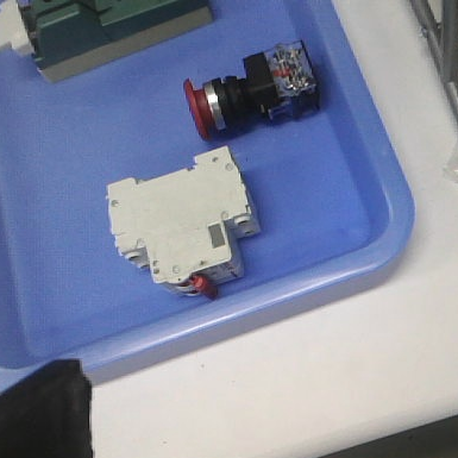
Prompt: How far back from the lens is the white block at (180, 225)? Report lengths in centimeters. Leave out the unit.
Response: 31.4

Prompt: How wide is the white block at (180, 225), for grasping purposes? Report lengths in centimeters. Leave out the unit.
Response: 7.6

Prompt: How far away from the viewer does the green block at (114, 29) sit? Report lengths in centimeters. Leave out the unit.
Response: 36.9

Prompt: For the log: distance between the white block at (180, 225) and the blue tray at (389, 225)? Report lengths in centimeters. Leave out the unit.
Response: 11.2

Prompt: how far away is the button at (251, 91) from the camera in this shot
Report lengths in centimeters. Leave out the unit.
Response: 34.1

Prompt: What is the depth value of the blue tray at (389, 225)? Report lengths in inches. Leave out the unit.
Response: 12.1

